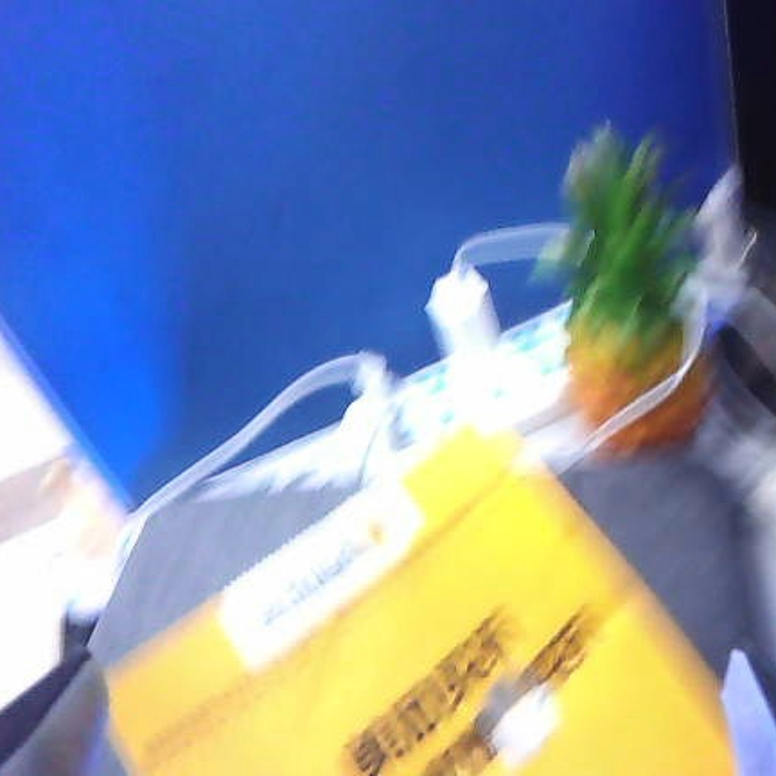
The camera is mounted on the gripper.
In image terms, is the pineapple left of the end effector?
nope

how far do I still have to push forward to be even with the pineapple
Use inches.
Still 15.6 inches.

